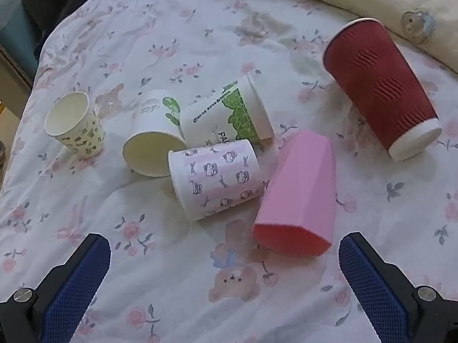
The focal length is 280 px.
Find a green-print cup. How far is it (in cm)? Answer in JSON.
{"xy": [234, 113], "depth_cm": 25.2}
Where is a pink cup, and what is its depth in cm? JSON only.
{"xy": [294, 222], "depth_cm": 18.3}
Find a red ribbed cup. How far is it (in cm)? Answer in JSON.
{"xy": [362, 56], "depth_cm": 22.7}
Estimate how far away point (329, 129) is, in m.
0.279
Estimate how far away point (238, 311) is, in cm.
20.6
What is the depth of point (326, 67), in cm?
27.2
